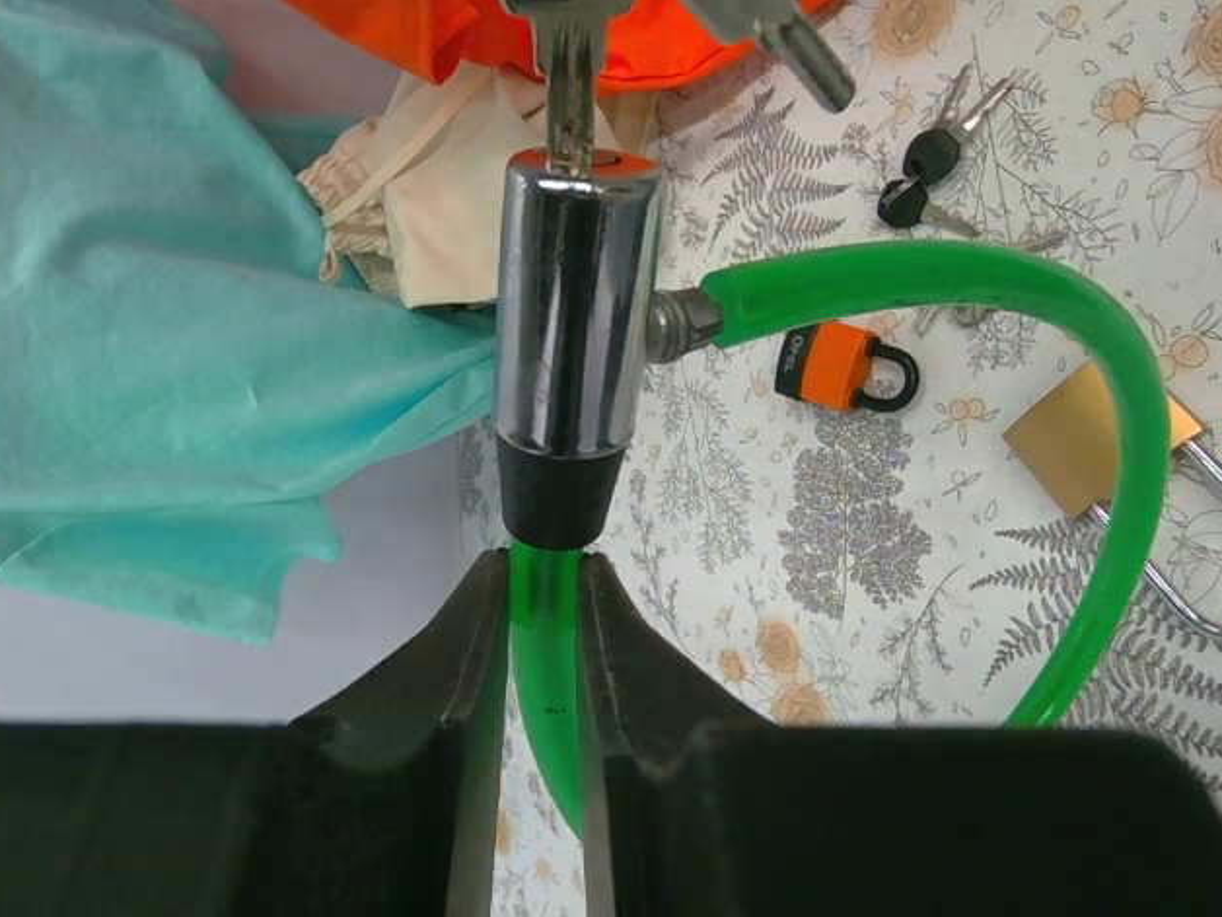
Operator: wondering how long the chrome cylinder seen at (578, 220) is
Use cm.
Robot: 3.9
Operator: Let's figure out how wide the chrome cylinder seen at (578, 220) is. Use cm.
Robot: 2.0
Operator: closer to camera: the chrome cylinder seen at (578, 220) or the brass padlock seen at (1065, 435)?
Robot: chrome cylinder
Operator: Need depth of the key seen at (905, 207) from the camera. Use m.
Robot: 0.398
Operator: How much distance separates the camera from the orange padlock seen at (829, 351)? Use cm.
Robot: 41.9
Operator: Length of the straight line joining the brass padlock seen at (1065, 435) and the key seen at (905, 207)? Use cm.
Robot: 13.4
